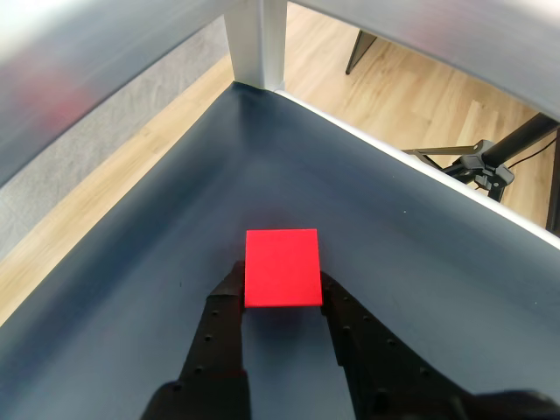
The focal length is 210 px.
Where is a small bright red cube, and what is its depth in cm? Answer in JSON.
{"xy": [283, 271], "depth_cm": 10.2}
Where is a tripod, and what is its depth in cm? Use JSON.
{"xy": [481, 162], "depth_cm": 38.5}
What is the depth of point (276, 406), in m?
0.09
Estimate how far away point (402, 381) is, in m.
0.06
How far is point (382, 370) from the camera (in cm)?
6.4
